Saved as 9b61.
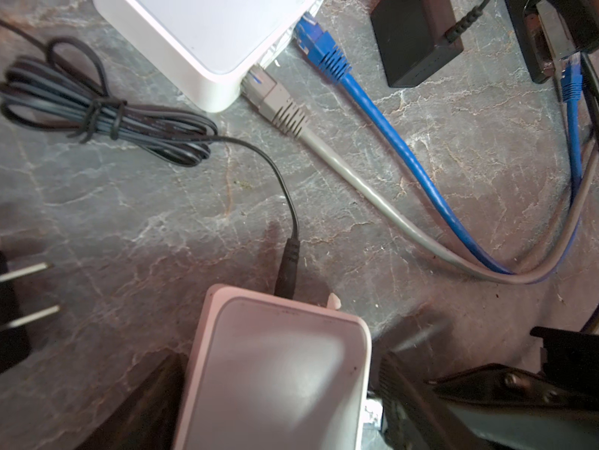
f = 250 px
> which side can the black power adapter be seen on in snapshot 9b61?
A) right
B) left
A
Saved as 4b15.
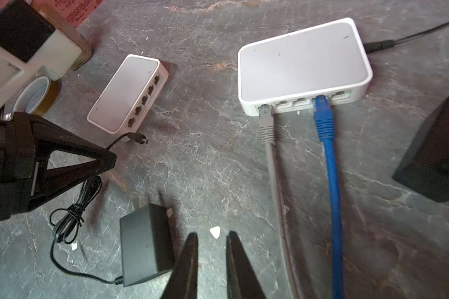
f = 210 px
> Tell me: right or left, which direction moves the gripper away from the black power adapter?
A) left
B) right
B
